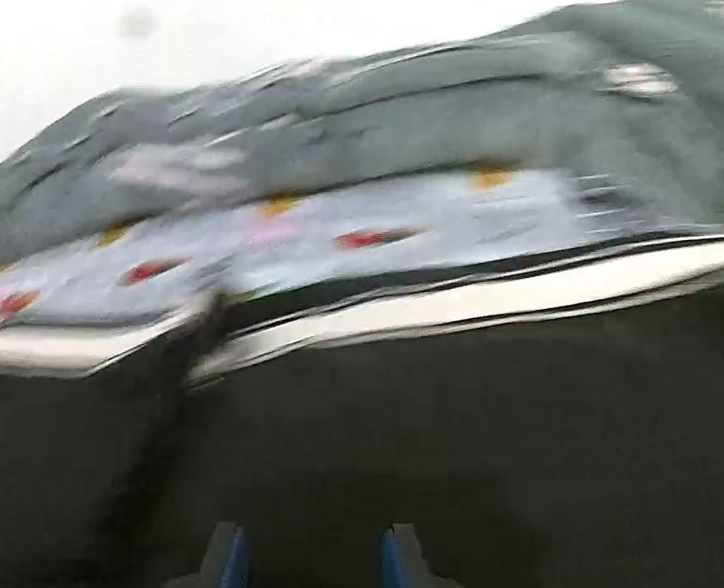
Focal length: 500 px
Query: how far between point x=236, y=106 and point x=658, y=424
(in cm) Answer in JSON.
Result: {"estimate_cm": 55.9}
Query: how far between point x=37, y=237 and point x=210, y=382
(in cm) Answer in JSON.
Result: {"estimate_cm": 60.2}
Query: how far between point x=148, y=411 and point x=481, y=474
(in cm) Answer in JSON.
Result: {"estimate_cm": 17.0}
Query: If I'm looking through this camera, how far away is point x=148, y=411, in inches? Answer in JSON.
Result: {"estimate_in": 9.5}
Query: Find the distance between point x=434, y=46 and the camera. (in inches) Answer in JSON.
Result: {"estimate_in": 20.3}
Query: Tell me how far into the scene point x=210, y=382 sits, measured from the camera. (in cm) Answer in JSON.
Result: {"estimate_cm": 26.1}
